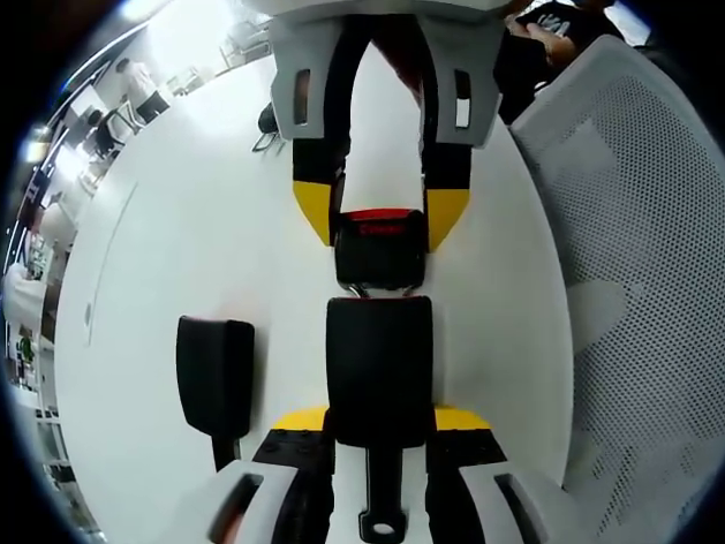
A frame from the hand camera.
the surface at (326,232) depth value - 13.8 cm
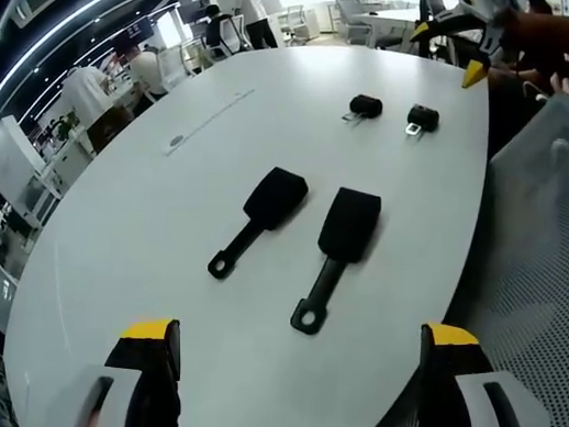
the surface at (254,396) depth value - 17.3 cm
